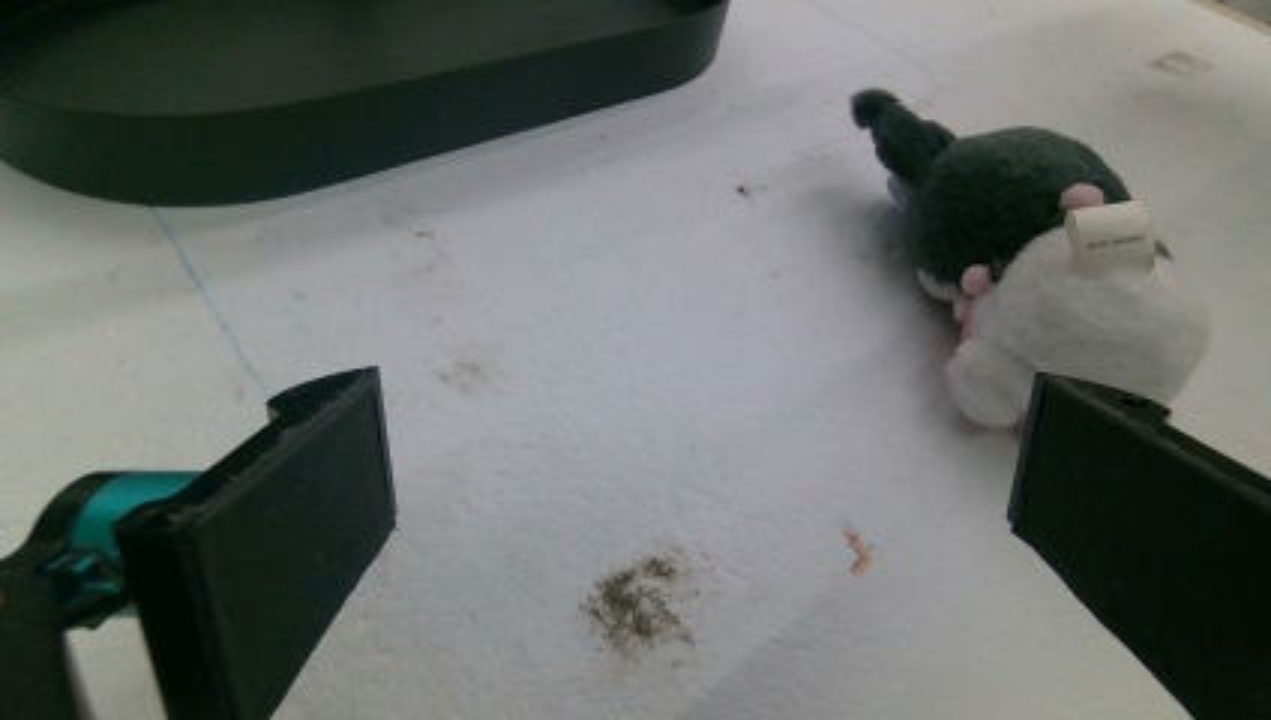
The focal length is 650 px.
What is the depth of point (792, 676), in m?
0.137
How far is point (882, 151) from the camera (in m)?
0.222
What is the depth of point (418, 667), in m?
0.127
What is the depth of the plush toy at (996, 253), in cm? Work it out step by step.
Real size ≈ 6.2 cm
Opposite edges: (921, 280), (1133, 204)
Size in the image = √((1133 − 921)² + (280 − 204)²) = 225 px
Distance from the camera = focal length × real size / size in the image = 650 × 6.2 / 225 = 17.9 cm
